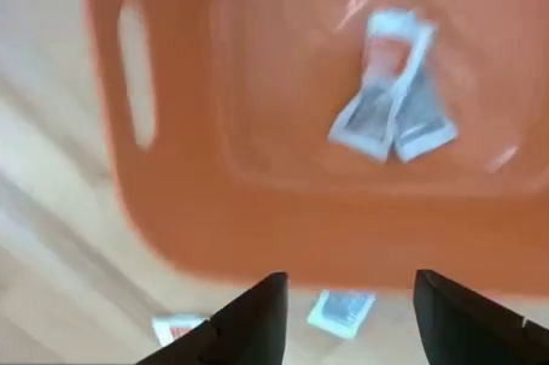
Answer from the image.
Could you work out how far sideways the hand needs to shift to line up with the orange tray at (544, 209)?
=> Right by 101 mm
fingertips—the small white packet at (340, 311) distance?
=> About 132 mm
